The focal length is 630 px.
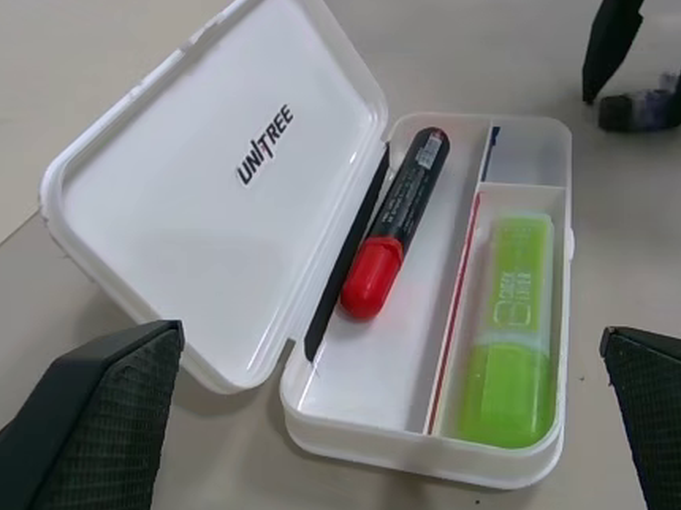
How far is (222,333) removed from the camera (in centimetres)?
19.1

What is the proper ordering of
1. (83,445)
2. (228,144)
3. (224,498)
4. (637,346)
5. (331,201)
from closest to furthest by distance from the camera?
(83,445), (637,346), (224,498), (228,144), (331,201)

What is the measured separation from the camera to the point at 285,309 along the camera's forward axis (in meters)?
0.219

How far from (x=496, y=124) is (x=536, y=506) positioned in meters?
0.200

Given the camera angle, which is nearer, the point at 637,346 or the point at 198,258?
the point at 637,346

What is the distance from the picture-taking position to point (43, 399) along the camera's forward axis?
7.0 cm

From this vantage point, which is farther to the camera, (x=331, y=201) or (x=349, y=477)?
(x=331, y=201)

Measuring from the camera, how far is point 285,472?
192 millimetres

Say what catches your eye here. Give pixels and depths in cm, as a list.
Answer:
- red marker (393, 227): 25.2 cm

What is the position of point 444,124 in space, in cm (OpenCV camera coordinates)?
(5.3, -6.6, 32.2)

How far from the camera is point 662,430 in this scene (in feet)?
0.271

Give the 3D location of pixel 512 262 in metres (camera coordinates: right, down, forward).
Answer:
(0.063, 0.003, 0.230)

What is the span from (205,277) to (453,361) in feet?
0.294

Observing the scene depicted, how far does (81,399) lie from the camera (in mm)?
69

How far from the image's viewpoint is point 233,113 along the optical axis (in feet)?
0.773

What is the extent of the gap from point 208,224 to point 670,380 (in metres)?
0.153

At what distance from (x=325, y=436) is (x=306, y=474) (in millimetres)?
15

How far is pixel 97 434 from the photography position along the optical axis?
6.9 cm
